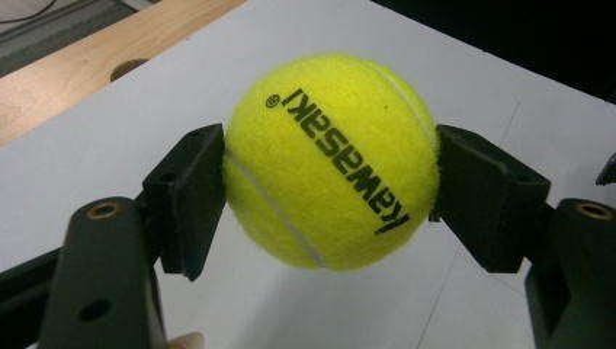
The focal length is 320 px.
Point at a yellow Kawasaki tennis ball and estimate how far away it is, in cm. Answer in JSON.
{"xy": [330, 169], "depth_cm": 8.9}
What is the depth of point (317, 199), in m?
0.090
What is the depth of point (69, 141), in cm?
22.8
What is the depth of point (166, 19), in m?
0.359
